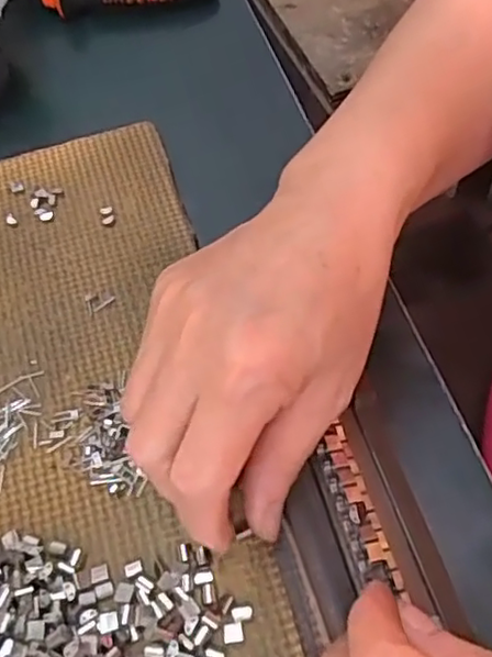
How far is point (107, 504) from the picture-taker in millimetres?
280

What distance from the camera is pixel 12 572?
0.261 meters

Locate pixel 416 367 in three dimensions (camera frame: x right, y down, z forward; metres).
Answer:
(0.076, 0.017, 0.306)

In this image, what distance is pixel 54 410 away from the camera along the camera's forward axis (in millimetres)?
302

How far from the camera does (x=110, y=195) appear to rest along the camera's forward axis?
36.5 centimetres

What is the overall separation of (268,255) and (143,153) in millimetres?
172

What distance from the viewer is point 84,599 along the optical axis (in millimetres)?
260

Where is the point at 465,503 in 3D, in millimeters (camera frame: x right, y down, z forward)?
(87, 69, 279)

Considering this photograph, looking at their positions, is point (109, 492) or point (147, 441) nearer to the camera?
point (147, 441)

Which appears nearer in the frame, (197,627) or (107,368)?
(197,627)

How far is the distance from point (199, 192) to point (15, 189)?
0.654 ft

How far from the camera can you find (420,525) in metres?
0.277

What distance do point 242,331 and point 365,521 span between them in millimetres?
87

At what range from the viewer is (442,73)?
29.0 centimetres

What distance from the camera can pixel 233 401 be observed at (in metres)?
0.221

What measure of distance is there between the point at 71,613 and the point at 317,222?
166 millimetres

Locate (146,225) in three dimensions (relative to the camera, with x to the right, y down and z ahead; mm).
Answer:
(-52, -54, 355)

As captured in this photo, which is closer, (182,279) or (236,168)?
(182,279)

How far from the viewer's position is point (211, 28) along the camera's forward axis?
478 mm

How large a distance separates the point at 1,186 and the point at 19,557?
205 mm

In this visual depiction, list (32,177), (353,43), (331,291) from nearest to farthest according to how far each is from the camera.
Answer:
(331,291), (32,177), (353,43)

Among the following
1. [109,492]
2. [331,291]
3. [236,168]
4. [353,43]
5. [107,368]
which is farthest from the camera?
[236,168]

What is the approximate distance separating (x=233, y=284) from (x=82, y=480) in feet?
0.362
